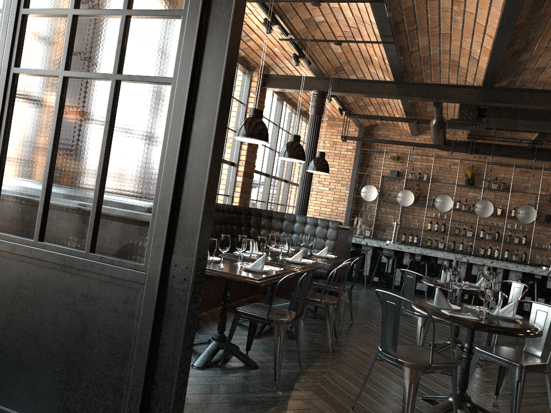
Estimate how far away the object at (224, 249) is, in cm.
375.5
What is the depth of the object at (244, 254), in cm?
480.1
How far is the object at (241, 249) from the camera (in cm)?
399.0
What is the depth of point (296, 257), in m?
4.79
